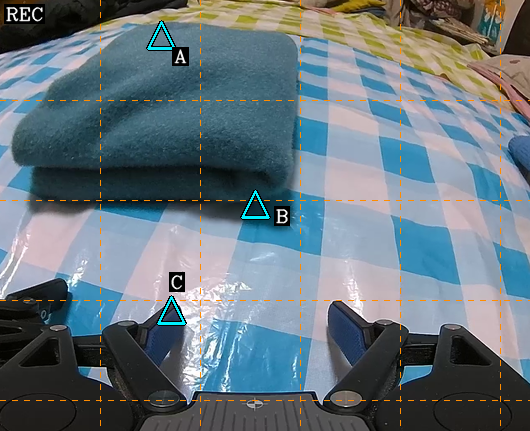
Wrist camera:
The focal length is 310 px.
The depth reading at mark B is 22 cm.
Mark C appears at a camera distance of 11 cm.
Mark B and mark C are 12 cm apart.
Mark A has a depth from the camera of 28 cm.
